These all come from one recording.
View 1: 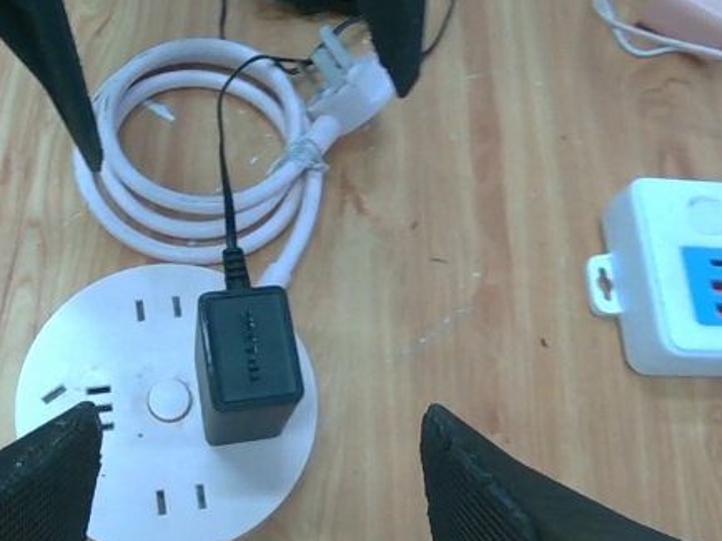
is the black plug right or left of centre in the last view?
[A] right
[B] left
B
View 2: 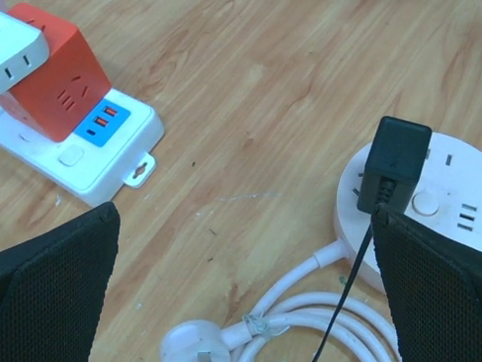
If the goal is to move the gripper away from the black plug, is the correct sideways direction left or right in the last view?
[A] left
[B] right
A
